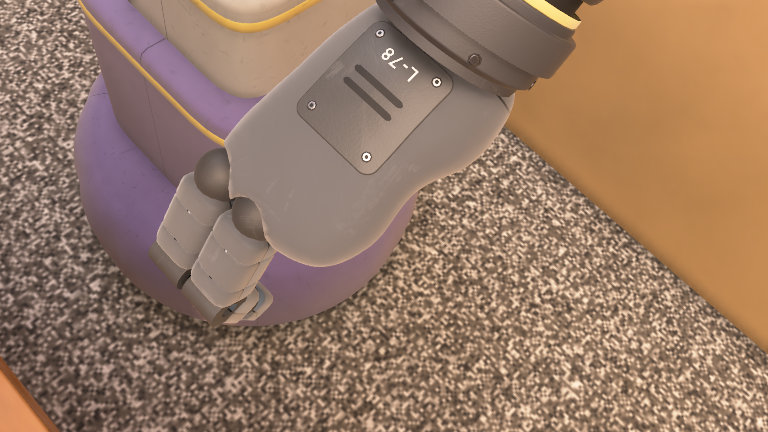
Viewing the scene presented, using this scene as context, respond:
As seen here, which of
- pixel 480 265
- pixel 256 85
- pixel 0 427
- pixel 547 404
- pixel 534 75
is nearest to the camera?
pixel 534 75

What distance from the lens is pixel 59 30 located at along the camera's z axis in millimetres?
1341

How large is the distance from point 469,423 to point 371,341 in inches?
8.22

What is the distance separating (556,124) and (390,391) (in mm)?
595

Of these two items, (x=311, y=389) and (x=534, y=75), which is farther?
(x=311, y=389)

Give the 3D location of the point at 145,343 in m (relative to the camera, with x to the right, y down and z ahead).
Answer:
(-0.381, 0.204, 1.085)

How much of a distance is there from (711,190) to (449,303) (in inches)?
18.90

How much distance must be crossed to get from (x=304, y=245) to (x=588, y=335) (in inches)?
43.50

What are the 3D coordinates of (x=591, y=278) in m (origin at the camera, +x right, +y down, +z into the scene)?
(0.391, 0.118, 1.278)

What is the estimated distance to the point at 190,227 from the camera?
22.9cm

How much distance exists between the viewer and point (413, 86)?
20.3cm

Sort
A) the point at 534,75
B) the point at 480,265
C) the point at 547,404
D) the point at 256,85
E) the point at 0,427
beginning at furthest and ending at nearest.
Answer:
the point at 480,265, the point at 547,404, the point at 256,85, the point at 0,427, the point at 534,75

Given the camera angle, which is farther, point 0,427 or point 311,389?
point 311,389

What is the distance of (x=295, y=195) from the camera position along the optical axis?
0.683ft

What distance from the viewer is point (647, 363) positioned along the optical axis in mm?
1215

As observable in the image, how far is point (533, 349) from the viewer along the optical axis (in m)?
1.19

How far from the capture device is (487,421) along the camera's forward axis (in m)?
1.12

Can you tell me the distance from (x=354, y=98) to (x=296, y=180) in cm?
3.1

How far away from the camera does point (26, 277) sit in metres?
1.10

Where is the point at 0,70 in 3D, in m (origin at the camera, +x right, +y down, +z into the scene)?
(-0.721, -0.274, 1.276)

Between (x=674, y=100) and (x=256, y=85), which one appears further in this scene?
(x=674, y=100)

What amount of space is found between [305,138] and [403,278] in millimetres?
1015

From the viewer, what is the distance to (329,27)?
76.5cm
